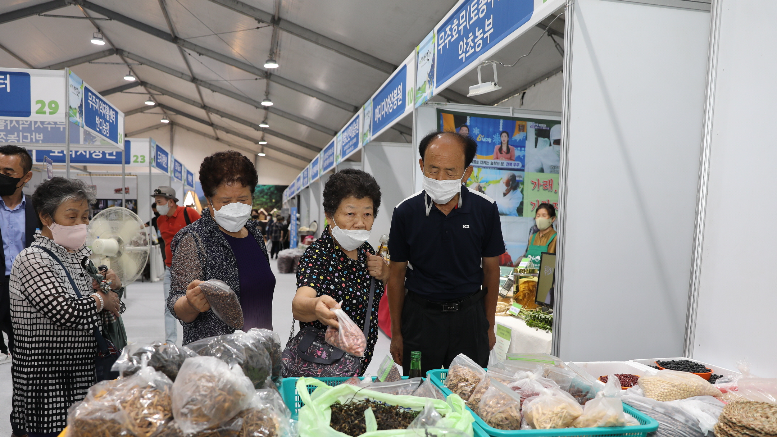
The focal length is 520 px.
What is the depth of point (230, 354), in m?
1.433
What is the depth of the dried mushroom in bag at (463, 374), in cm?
163.7
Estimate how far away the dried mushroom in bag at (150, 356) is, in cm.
131.1
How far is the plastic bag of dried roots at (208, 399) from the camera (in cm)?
113.4
